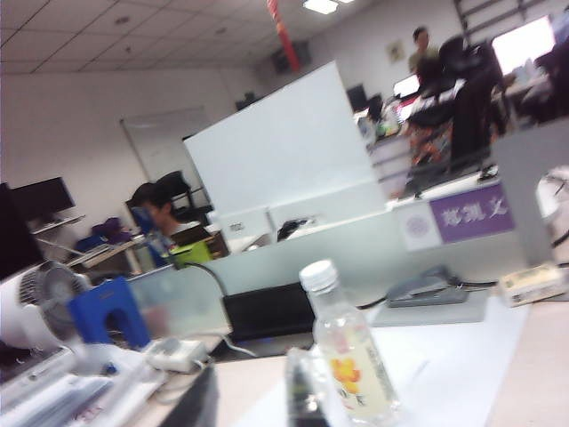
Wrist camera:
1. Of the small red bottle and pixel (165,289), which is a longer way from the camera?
This image doesn't seem to have a small red bottle in it.
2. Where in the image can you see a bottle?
(344,351)
